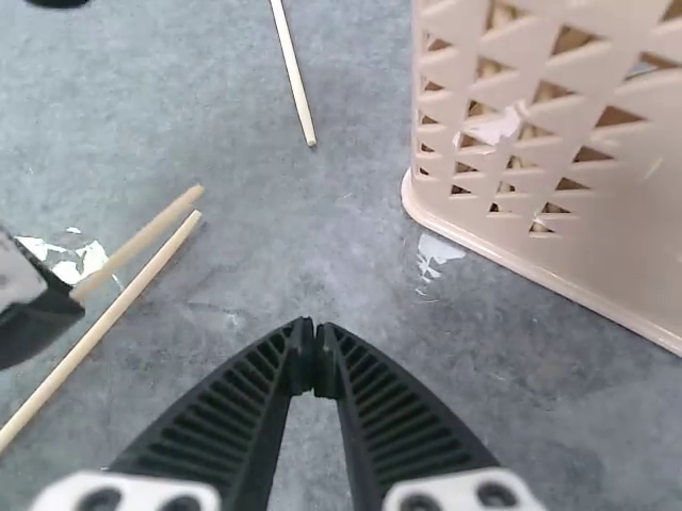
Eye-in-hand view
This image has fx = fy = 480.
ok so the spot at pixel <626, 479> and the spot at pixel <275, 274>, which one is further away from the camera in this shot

My answer is the spot at pixel <275, 274>.

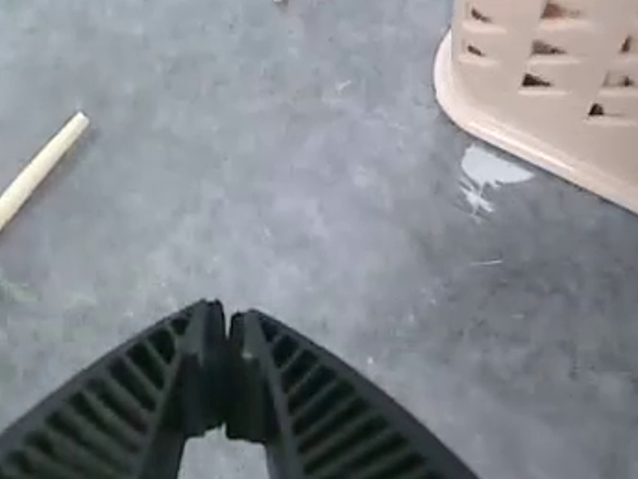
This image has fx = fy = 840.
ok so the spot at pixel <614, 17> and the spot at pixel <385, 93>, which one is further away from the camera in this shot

My answer is the spot at pixel <385, 93>.

